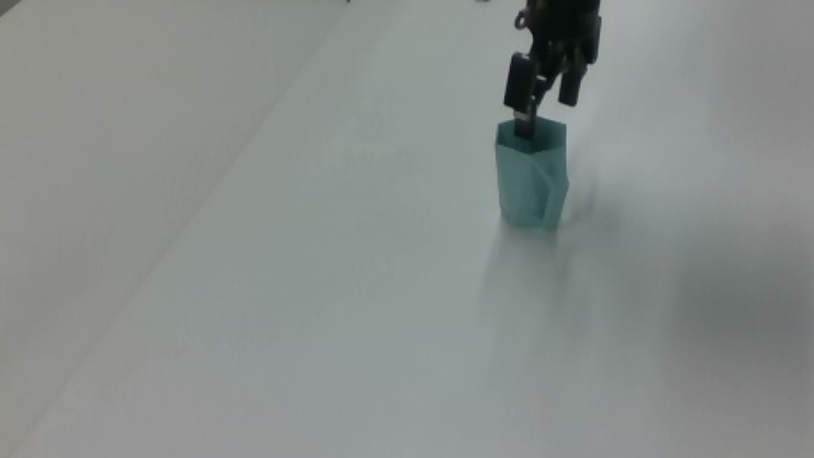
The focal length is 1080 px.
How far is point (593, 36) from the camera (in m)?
1.174
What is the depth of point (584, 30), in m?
1.096
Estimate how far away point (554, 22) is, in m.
1.087
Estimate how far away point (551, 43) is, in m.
1.106
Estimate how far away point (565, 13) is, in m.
1.079
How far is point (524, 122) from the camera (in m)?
1.145
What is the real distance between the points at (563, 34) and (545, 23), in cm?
2.1
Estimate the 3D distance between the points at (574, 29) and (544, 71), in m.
0.060
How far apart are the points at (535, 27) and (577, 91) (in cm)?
13.0
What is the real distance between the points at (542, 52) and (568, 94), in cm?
12.1
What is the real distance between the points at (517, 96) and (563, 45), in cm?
7.4
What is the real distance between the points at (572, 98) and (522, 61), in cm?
14.1
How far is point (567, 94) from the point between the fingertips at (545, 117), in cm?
4.5
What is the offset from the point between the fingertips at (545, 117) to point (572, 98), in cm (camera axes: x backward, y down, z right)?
-1.8, -2.4, 3.3
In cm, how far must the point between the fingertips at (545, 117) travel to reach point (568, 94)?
4.5
